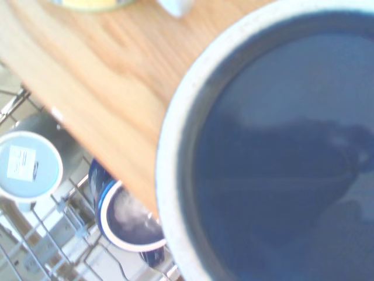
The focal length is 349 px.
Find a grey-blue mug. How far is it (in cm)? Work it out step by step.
Pixel: (29, 167)
Edges: (5, 133), (57, 187)
Apparent size = sqrt((57 - 5)^2 + (187 - 133)^2) = 75 px
Physical size: about 7.5 cm
Distance = focal length * physical size / apparent size = 349 * 7.5 / 75 = 34.9 cm
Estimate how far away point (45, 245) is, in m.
0.49
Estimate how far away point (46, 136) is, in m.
0.36
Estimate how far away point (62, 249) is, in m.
0.49
